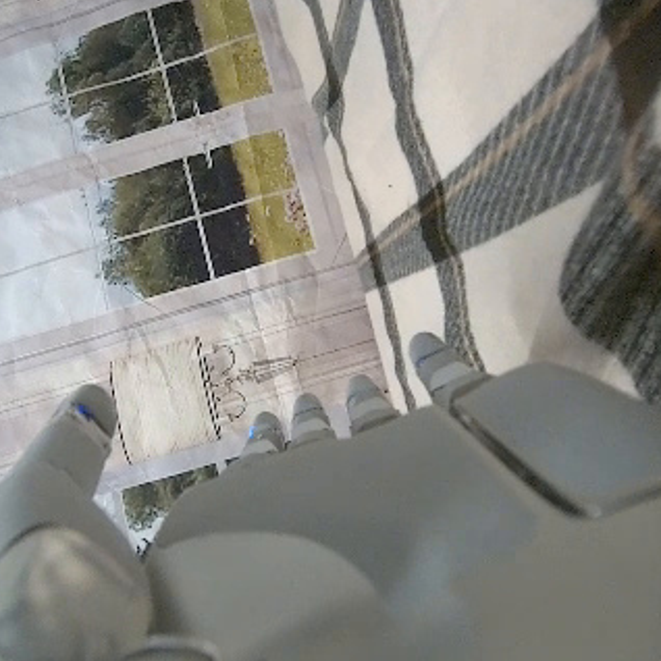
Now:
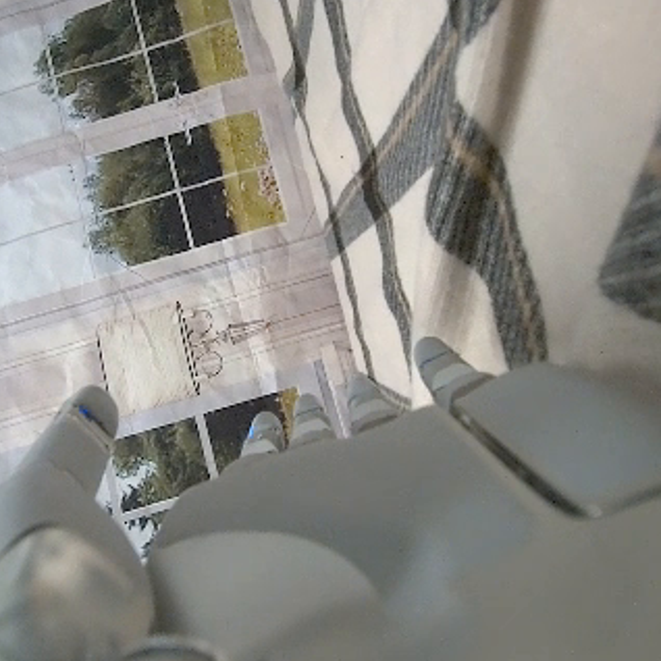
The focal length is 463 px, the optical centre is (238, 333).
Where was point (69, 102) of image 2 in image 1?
[82, 123]
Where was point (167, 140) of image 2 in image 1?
[186, 162]
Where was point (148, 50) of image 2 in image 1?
[167, 68]
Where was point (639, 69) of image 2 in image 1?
out of view
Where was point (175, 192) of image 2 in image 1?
[195, 218]
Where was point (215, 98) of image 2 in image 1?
[237, 117]
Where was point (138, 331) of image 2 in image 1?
[154, 368]
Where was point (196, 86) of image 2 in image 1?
[217, 104]
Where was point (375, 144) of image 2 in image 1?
[443, 176]
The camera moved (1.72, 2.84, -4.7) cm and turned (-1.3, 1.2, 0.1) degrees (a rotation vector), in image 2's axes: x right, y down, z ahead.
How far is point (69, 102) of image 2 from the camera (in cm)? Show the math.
Same point in image 1: (82, 123)
Lens distortion: small, but non-square pixels can throw off triangulation
Estimated depth: about 62.0 cm
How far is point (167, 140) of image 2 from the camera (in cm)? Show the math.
Same point in image 1: (186, 162)
Lens distortion: small, but non-square pixels can throw off triangulation
Estimated depth: about 60.8 cm
